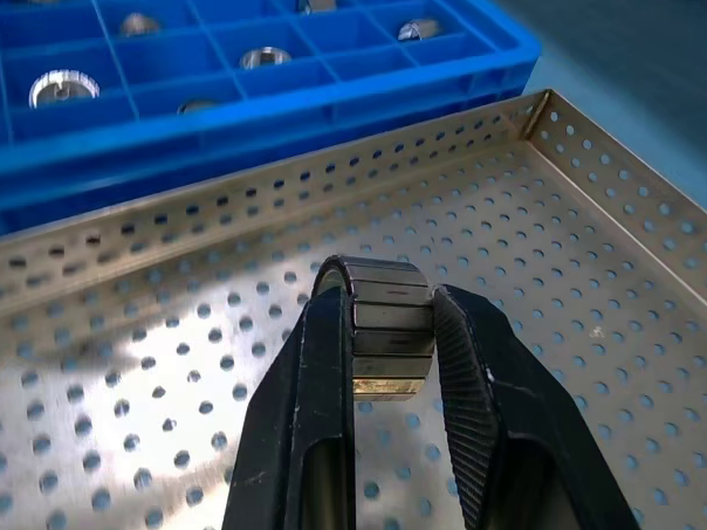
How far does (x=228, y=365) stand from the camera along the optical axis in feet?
0.679

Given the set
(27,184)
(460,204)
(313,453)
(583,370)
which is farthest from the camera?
(460,204)

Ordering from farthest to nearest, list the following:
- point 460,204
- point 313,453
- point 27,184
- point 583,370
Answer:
1. point 460,204
2. point 583,370
3. point 27,184
4. point 313,453

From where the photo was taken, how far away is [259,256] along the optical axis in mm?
239

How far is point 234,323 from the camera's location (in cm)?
21.8

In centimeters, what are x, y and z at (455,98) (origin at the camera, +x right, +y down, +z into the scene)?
(6.0, -9.9, 27.6)

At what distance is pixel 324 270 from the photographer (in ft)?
0.393

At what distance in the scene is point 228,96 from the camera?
10.33 inches

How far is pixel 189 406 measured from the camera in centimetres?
19.4

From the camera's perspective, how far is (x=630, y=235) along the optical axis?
0.923 ft

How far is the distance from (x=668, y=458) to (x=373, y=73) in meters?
0.261

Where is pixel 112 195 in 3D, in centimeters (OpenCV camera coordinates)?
(-11.3, -3.2, 21.1)

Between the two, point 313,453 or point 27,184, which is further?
point 27,184

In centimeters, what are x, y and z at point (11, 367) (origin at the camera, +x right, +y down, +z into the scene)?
(-14.6, 4.4, 19.0)

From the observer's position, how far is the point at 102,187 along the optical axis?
202mm

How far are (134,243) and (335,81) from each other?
15.2 centimetres

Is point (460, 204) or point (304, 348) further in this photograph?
point (460, 204)

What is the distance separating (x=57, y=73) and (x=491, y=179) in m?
0.255

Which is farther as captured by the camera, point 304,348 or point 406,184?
point 406,184

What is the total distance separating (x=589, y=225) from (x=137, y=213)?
253 mm

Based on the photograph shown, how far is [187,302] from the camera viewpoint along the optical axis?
0.220 metres

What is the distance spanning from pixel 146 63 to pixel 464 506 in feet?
0.952

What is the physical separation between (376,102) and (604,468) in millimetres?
222
